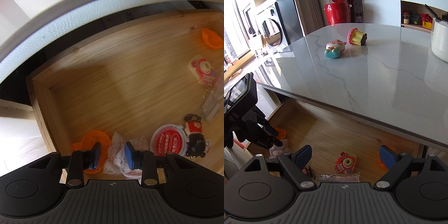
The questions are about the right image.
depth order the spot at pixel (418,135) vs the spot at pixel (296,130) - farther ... the spot at pixel (296,130)
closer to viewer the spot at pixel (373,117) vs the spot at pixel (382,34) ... the spot at pixel (373,117)
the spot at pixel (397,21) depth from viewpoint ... 106.6 centimeters
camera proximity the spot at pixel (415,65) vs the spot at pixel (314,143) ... the spot at pixel (415,65)
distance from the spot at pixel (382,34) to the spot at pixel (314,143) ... 43.1 centimeters
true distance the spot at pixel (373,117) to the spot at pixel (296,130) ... 27.6 centimeters
